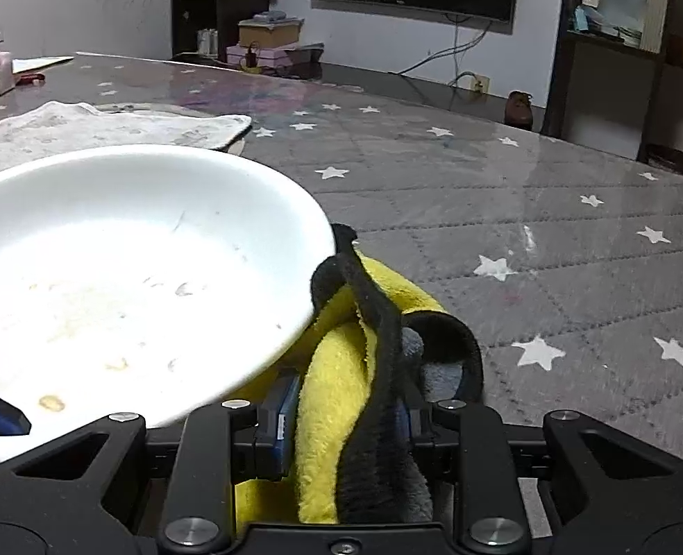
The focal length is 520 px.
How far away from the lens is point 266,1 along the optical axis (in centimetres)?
251.1

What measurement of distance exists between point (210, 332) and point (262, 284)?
0.090 feet

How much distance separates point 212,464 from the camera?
2.88 inches

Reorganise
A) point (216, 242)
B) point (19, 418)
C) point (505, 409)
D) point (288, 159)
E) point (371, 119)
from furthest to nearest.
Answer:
point (371, 119)
point (288, 159)
point (216, 242)
point (505, 409)
point (19, 418)

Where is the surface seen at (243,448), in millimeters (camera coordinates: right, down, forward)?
(-17, 30, 86)

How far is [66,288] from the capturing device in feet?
0.72

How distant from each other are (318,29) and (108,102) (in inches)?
87.28

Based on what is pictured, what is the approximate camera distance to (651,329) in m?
0.23

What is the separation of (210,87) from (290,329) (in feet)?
1.74

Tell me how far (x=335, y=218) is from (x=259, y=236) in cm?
10.3

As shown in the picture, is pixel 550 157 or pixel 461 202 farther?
pixel 550 157

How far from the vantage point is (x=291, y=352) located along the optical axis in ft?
0.47

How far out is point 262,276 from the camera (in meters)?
0.20

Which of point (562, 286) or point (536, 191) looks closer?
point (562, 286)

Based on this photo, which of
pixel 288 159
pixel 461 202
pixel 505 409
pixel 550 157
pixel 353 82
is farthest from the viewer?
pixel 353 82

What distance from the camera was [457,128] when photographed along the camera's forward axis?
19.02 inches

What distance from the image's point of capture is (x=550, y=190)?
37.0cm

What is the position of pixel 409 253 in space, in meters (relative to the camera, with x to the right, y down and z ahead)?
(0.037, -0.013, 0.281)

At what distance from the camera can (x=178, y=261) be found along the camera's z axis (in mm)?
240

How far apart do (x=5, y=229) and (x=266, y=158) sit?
0.689ft

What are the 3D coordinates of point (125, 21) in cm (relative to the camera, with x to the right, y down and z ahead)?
(-110.6, -129.1, 225.0)

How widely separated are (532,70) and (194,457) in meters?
2.31

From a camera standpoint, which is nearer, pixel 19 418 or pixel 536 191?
pixel 19 418
